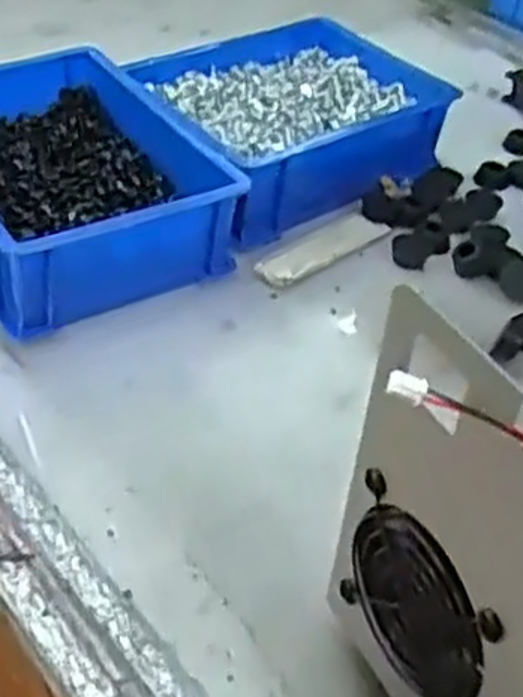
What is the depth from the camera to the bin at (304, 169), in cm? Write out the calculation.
Opposite edges: (126, 67), (460, 93)
Real size across the line of sight: about 23.0 cm
Size in pixels = sqrt((460 - 126)^2 + (93 - 67)^2) = 335 px
Focal length: about 1000 px
Distance = focal length * real size / size in pixels = 1000 * 23.0 / 335 = 68.7 cm
